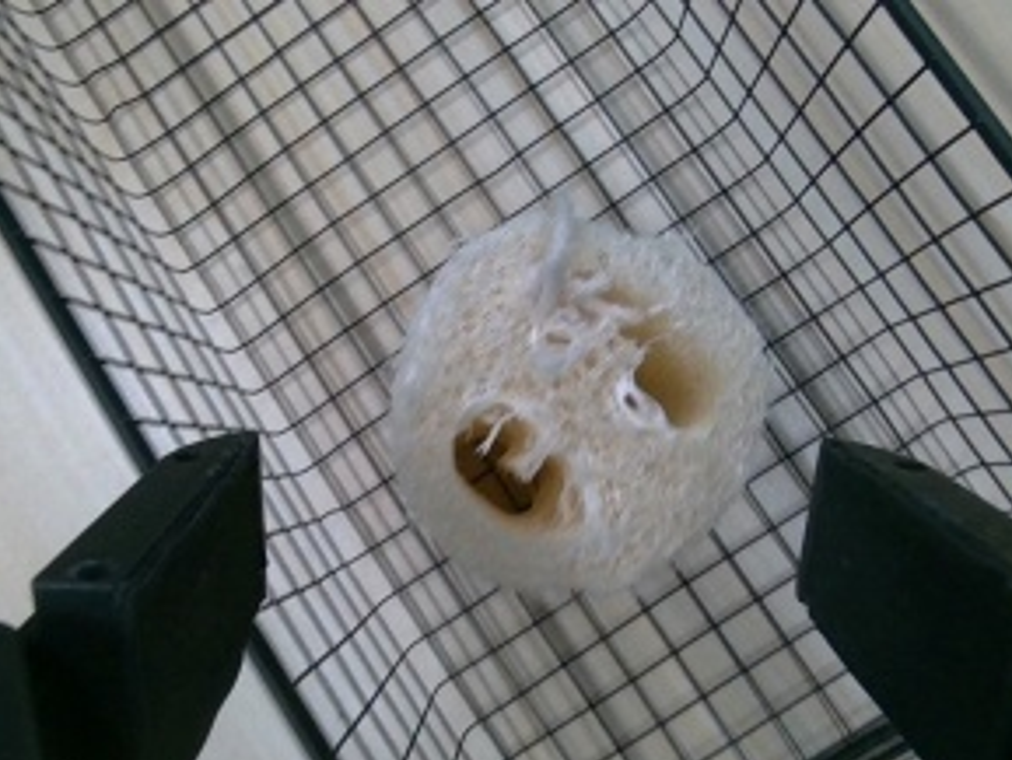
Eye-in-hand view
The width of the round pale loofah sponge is 0.058 m.
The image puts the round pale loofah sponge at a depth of 0.119 m.
